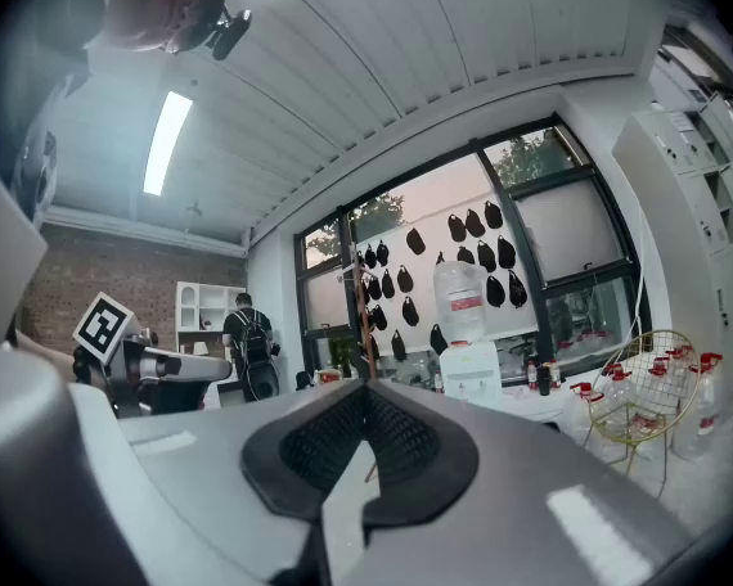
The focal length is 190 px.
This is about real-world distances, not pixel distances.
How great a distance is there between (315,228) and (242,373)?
6.954 feet

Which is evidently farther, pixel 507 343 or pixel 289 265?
pixel 289 265

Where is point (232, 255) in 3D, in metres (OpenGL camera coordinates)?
(-2.207, 0.609, -2.794)

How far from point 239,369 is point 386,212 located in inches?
100.29

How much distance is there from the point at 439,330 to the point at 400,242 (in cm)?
93.4

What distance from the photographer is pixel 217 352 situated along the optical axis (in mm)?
2427

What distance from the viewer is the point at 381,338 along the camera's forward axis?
6.441 ft

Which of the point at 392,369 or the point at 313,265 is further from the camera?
the point at 313,265

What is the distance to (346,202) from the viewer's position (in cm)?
228.1

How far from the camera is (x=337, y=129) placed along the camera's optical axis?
154.5cm

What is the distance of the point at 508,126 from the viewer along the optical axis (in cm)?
125.1

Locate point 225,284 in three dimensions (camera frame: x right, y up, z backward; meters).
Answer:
(-2.284, 0.121, -2.760)

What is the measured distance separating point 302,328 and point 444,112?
291.4 cm

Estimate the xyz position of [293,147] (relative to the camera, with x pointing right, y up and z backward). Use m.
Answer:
(-0.751, 1.495, -1.641)

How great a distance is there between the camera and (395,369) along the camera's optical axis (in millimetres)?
1874

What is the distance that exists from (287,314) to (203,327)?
49.75 inches

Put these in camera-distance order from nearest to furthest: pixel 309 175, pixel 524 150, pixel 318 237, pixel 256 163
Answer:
pixel 524 150, pixel 256 163, pixel 309 175, pixel 318 237

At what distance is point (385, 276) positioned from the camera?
197.8 centimetres

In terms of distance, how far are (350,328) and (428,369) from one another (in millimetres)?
910

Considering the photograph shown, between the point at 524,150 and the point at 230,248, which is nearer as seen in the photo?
the point at 524,150

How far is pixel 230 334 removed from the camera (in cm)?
212.9

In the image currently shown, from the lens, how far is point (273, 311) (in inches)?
99.53

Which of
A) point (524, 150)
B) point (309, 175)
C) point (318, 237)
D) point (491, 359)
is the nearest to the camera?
point (491, 359)
